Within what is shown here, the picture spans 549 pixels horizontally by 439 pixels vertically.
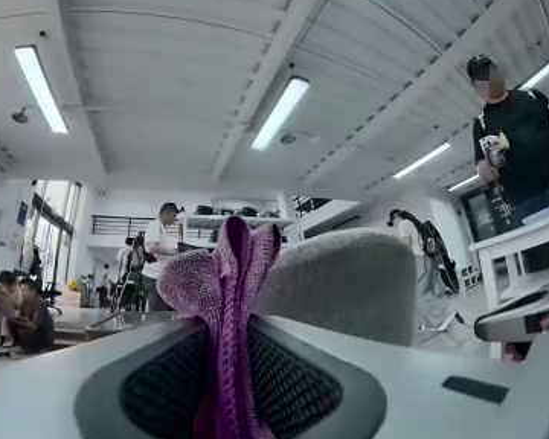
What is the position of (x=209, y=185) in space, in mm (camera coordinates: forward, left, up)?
(4034, 1168, 625)

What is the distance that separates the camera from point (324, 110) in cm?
293.7

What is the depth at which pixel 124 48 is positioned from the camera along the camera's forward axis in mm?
1501

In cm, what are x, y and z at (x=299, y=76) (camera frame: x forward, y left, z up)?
(198.8, -28.5, 134.2)

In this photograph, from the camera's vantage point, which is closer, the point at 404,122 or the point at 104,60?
the point at 104,60

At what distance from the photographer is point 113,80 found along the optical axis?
178.2cm

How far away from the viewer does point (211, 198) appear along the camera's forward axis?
15.451 ft

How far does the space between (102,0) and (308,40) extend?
1885 mm

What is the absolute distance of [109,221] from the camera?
4.115 meters

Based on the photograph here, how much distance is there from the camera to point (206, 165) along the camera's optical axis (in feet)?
12.395

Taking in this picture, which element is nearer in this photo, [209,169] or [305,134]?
[305,134]

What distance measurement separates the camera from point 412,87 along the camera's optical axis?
261.9 cm

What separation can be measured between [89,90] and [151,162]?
1.663 metres

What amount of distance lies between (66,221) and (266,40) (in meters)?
5.085

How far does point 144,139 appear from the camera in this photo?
9.217 ft

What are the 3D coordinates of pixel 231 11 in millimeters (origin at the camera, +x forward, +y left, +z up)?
(1488, 282, 1754)

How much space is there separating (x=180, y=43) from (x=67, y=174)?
2.912m

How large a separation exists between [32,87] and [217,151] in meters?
2.611

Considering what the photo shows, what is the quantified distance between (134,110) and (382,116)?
3357mm

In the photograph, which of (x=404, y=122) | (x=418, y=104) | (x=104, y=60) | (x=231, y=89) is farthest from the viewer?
(x=404, y=122)

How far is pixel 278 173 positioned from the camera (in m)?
4.446

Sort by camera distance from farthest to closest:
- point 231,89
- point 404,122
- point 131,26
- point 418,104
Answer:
point 404,122 → point 418,104 → point 231,89 → point 131,26
